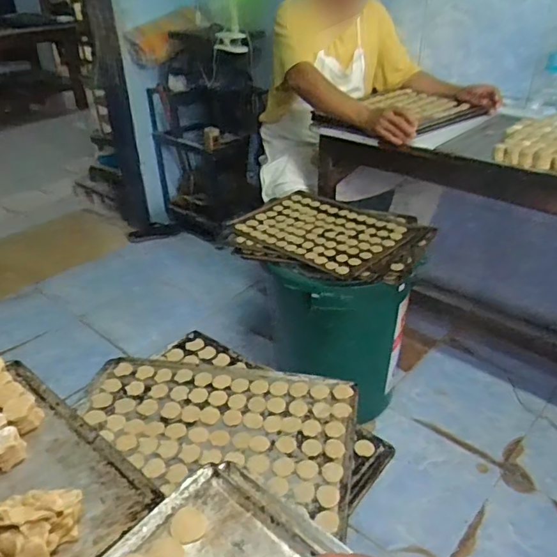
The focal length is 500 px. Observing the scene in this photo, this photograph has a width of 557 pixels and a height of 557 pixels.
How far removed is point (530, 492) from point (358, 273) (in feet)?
2.554

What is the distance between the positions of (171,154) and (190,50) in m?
0.516

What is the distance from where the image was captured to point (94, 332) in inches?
81.16

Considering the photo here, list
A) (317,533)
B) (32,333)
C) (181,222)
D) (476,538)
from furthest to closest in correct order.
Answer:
(181,222)
(32,333)
(476,538)
(317,533)

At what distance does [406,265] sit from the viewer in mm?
1259

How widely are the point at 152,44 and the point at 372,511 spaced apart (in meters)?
2.028

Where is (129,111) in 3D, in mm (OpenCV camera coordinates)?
(-706, -790, 2386)

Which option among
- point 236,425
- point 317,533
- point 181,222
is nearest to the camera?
point 317,533

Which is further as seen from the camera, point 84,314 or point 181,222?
point 181,222

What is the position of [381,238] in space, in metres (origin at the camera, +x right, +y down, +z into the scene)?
(0.270, -0.105, 1.326)

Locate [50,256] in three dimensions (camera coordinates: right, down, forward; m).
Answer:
(-1.127, -0.109, 2.489)

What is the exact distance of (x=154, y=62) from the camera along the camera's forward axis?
225.8 centimetres

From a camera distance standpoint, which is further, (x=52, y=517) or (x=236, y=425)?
(x=236, y=425)

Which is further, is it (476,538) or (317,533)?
(476,538)

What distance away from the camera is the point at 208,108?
2309 millimetres

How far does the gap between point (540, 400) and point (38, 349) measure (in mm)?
1848

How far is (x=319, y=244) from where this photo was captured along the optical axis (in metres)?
1.330

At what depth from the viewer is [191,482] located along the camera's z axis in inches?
18.90

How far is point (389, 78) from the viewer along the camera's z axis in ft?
5.613

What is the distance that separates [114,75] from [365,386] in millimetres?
1820

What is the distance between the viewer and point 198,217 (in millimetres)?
2552

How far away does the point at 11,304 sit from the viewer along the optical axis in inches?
88.83

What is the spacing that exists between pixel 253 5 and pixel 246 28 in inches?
3.70
